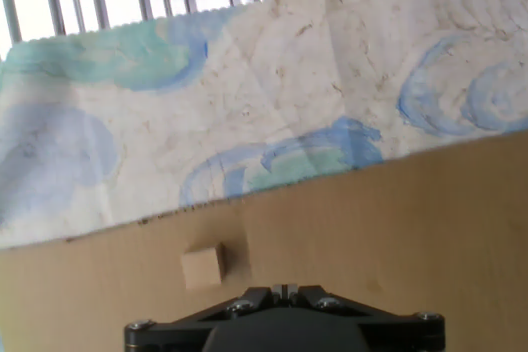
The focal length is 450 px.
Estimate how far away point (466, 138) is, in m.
0.426
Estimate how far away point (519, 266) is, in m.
0.425
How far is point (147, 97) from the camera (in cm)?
42.4
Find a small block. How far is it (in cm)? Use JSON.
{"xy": [202, 262], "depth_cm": 39.5}
